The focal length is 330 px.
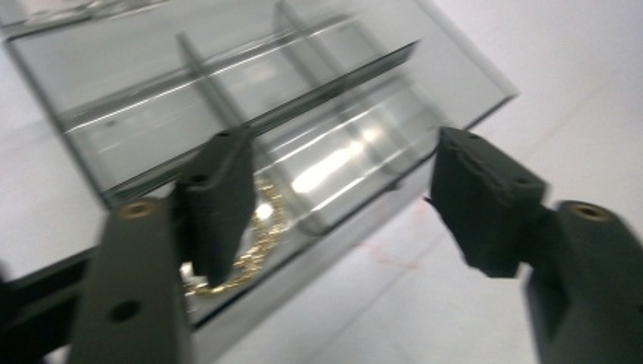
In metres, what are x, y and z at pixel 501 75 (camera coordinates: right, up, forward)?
(0.131, 0.078, 0.239)

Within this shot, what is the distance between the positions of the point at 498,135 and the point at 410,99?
6.3 centimetres

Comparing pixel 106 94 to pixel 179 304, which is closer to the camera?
pixel 179 304

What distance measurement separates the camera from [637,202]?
0.219m

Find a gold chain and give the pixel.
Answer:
(261,243)

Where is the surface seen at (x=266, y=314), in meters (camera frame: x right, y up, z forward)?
(-0.024, -0.056, 0.139)

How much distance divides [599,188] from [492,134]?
0.082m

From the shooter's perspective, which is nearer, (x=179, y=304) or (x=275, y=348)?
(x=179, y=304)

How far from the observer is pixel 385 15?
229 mm

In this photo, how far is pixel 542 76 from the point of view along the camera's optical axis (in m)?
0.250

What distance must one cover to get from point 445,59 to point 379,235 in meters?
0.141

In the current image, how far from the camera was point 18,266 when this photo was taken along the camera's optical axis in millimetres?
126

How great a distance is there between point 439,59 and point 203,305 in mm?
209

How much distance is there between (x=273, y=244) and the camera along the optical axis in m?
0.150

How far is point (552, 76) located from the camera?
25.3 cm

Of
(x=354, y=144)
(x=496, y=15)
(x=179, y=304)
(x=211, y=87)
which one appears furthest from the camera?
(x=496, y=15)

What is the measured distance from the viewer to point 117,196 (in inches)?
5.02

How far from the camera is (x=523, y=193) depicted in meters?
0.074
